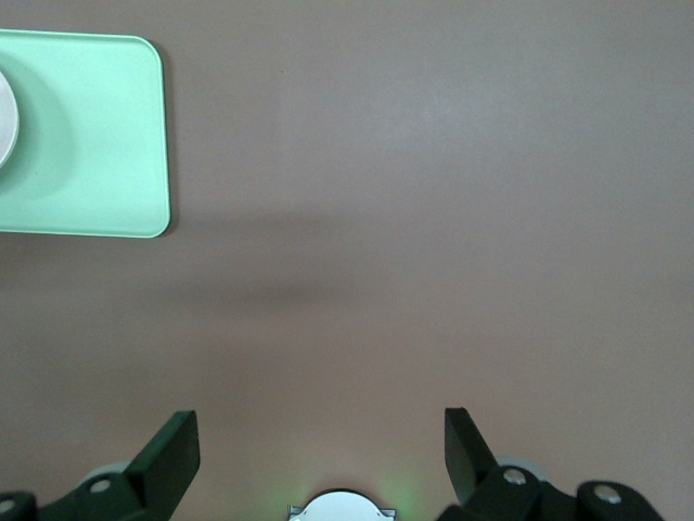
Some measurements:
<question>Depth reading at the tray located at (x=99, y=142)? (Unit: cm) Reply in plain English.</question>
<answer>It's roughly 57.7 cm from the lens.</answer>
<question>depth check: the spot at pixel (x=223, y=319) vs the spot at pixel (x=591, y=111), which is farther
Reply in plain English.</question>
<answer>The spot at pixel (x=223, y=319), by depth.</answer>
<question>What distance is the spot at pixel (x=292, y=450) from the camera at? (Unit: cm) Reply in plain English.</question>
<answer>Looks like 68.7 cm.</answer>
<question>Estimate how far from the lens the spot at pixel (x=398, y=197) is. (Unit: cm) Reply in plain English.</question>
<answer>Around 58.6 cm.</answer>
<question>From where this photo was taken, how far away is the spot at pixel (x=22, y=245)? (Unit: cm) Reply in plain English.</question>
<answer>Around 61.6 cm.</answer>
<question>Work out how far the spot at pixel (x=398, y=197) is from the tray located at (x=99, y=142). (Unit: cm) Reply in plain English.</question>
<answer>approx 42.2 cm</answer>
